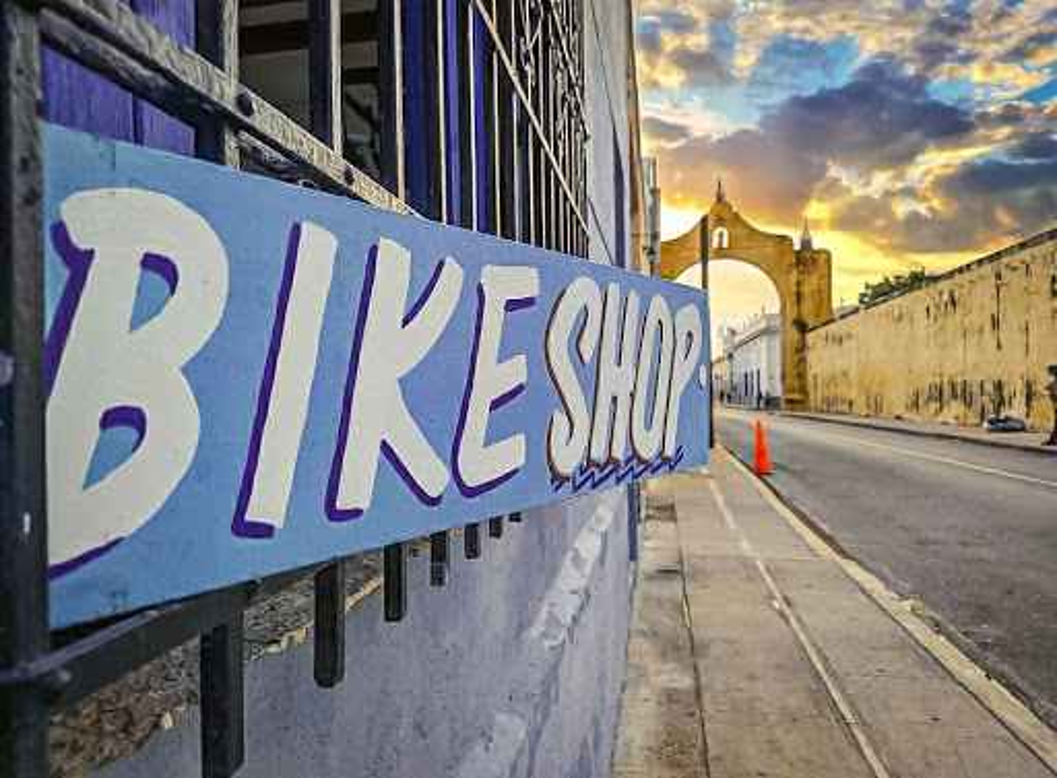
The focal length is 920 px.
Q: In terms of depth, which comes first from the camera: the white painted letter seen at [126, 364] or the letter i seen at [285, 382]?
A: white painted letter
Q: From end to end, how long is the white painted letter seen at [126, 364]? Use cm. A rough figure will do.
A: 24
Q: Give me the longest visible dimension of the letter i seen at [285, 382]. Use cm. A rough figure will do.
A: 25
